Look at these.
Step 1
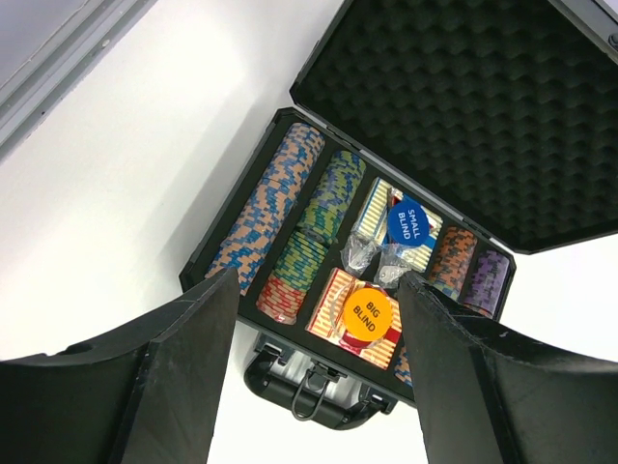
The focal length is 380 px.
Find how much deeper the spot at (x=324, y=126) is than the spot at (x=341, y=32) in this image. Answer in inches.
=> ~3.5 inches
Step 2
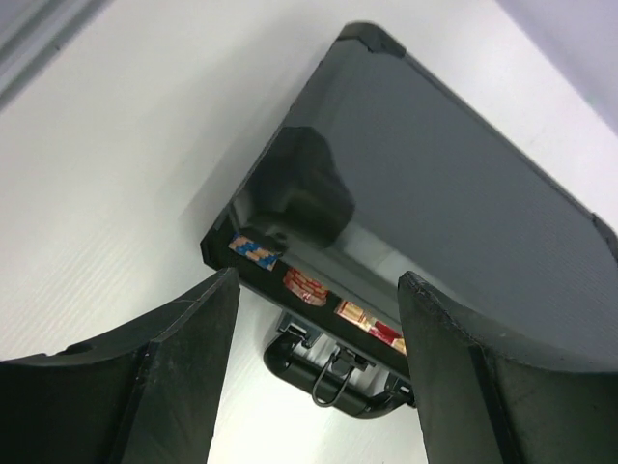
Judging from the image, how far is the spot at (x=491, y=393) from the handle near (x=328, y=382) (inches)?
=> ~11.7 inches
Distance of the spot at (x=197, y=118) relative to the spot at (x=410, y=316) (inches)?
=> ~11.3 inches
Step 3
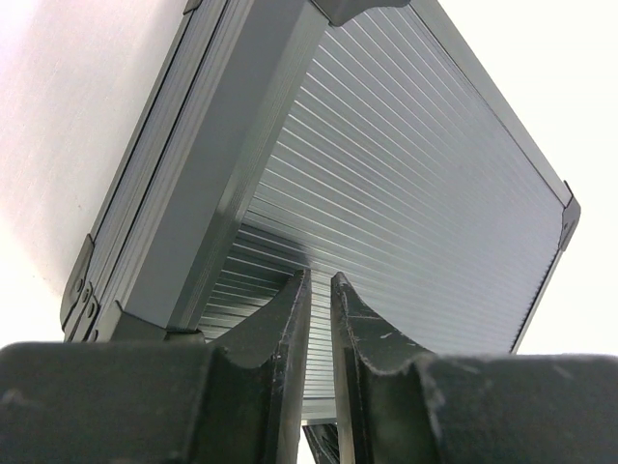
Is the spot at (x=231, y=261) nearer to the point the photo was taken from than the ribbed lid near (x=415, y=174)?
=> yes
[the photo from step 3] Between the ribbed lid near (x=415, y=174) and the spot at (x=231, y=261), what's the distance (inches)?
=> ~3.9 inches
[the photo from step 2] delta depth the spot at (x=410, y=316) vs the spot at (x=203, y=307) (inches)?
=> ~0.9 inches
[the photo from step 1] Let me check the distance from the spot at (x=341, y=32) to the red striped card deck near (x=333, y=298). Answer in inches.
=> ~9.1 inches
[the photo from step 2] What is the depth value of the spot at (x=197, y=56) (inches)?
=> ~13.6 inches
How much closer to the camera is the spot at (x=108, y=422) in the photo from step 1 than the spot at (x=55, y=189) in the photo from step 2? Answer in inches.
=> 9.6 inches
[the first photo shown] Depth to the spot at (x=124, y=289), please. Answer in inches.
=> ~13.9 inches
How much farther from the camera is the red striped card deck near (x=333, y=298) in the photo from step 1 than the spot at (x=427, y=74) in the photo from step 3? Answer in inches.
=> 7.7 inches
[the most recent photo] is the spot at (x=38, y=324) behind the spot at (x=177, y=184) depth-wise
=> yes
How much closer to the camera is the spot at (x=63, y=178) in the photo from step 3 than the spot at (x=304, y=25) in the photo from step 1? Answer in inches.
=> 11.4 inches
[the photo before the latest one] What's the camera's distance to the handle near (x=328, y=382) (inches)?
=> ~13.6 inches
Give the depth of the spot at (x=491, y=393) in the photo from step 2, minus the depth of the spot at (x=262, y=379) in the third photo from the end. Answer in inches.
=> -11.5 inches
